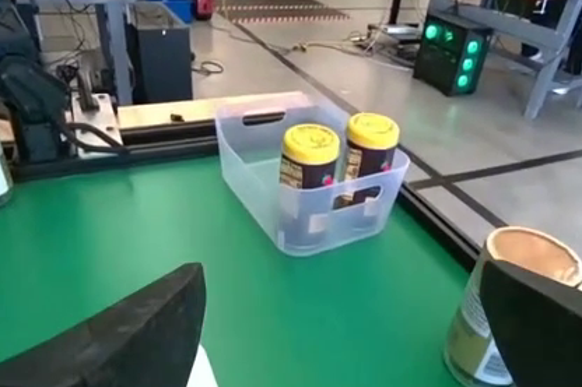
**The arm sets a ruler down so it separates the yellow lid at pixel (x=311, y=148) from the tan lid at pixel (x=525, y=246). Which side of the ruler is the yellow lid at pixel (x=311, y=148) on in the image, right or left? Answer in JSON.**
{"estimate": "left"}

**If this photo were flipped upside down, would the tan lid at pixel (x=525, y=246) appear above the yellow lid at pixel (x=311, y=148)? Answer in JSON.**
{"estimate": "yes"}

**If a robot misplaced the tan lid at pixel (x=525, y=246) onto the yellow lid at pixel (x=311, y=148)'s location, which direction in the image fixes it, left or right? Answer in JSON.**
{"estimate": "right"}

